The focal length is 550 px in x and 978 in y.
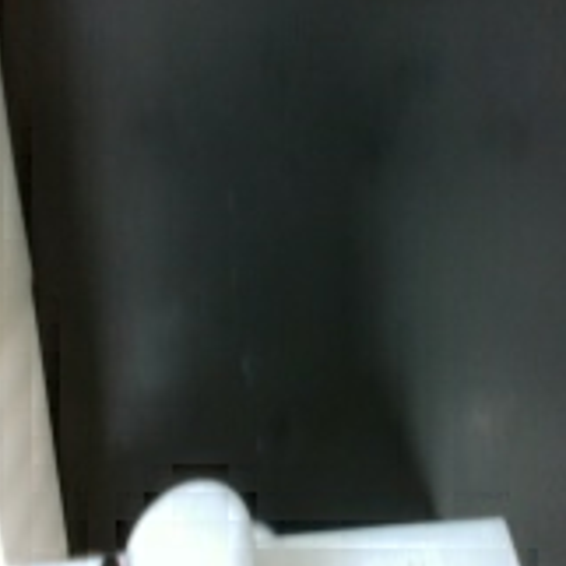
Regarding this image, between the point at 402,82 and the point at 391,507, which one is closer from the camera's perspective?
the point at 402,82

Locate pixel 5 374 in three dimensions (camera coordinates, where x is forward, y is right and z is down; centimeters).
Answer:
(14.4, -6.9, 1.3)

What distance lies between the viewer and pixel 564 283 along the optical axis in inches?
5.93

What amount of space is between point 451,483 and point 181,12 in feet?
0.352

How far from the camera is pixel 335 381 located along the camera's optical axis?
0.159m

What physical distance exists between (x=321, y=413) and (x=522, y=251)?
2.42 inches

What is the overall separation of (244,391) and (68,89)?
2.51 inches

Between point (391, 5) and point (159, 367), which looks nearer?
point (391, 5)

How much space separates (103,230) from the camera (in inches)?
5.99

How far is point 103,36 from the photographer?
5.59 inches

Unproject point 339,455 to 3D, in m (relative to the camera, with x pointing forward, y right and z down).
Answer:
(0.164, 0.017, 0.029)

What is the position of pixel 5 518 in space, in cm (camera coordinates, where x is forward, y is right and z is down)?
(14.2, -6.9, 3.3)

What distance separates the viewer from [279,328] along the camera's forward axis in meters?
0.156

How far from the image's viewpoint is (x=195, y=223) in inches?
5.94

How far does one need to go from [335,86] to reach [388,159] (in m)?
0.018

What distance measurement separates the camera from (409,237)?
15.0 cm

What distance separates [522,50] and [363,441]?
0.242ft

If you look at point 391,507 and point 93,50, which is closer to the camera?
point 93,50

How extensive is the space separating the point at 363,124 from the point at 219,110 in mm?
37

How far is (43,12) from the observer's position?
141 millimetres

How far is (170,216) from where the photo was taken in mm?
151
